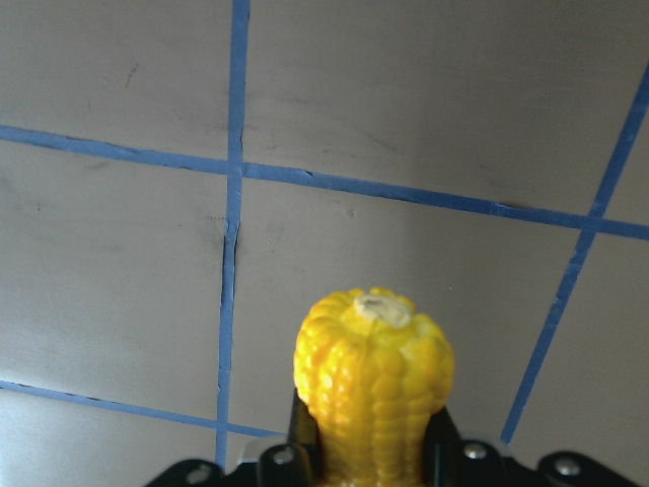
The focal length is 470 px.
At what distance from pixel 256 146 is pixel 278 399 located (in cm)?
21.5

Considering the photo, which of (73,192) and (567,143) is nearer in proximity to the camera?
(567,143)

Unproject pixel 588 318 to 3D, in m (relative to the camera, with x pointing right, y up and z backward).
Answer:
(0.187, -0.054, -0.337)

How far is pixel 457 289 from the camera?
13.30 inches

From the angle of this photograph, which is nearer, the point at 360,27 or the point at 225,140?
the point at 360,27

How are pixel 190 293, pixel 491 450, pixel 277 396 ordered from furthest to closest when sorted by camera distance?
pixel 277 396
pixel 190 293
pixel 491 450

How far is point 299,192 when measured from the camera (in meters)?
0.320

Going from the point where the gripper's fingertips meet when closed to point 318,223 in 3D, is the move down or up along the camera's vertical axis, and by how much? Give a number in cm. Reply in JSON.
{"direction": "up", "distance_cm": 7.2}

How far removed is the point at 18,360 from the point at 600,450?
0.504m

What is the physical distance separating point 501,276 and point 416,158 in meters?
0.105

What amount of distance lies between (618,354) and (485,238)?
0.140 metres

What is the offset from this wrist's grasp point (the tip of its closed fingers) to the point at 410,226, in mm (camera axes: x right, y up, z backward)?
(44, 69, -161)

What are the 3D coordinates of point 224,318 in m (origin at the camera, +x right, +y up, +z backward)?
(-0.082, -0.059, -0.369)

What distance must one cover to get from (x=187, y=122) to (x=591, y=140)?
0.838ft

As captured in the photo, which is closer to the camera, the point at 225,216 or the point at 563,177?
the point at 563,177

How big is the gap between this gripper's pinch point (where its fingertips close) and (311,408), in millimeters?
34

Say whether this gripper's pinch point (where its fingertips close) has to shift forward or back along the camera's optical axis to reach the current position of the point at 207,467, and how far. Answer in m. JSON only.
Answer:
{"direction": "back", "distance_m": 0.053}

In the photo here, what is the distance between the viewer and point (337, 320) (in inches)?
5.32

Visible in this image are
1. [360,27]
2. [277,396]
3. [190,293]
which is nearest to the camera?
[360,27]

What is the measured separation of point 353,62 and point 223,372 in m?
0.265

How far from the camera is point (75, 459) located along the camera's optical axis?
45.9 centimetres

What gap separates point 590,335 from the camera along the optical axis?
342 mm

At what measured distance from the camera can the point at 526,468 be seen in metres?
0.114

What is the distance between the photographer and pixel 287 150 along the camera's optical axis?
309 millimetres

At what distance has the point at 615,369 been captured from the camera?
352 millimetres

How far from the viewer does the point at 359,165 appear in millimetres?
308

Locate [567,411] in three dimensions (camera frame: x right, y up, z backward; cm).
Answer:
(19.0, -13.4, -37.2)
